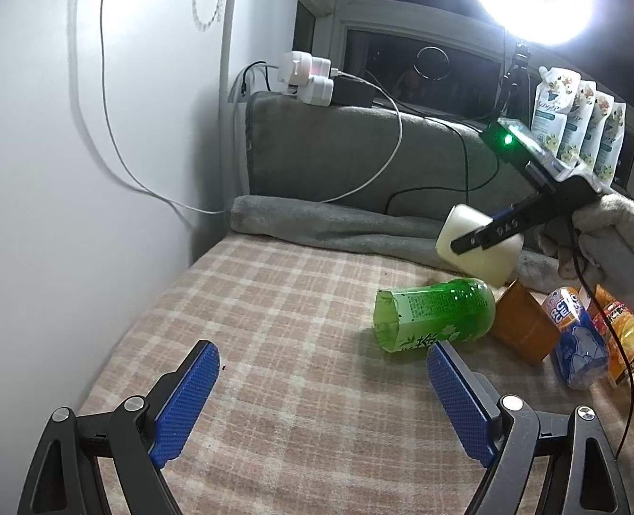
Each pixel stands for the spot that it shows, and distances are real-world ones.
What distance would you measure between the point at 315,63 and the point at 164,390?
1.366ft

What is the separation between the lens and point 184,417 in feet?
0.251

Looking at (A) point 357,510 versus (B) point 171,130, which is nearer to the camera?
(A) point 357,510

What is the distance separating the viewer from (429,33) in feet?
2.600

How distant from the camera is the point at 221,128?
1.380 feet

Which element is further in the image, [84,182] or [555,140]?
[555,140]

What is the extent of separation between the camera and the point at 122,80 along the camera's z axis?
0.681 feet

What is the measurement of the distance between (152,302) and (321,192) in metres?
0.294

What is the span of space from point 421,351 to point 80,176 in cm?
37.5

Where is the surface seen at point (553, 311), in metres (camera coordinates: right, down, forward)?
(0.292, 0.065, 0.268)

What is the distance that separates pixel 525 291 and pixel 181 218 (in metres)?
0.449

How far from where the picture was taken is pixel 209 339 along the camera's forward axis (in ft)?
0.846

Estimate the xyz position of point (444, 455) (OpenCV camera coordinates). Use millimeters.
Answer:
(98, 153, 171)

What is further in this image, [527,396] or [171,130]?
[171,130]

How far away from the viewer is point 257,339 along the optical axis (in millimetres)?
265

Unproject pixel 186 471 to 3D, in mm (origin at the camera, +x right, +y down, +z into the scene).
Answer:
(-92, 148, 147)

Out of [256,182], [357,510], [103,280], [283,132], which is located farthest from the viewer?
[256,182]

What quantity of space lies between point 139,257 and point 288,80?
1.004ft

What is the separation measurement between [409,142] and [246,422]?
0.381 m

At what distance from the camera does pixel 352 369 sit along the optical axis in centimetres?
24.4

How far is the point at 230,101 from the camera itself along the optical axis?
0.400 metres

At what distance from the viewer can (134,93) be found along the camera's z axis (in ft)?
0.760

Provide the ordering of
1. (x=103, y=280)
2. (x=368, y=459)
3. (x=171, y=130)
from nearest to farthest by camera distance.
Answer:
(x=368, y=459)
(x=103, y=280)
(x=171, y=130)
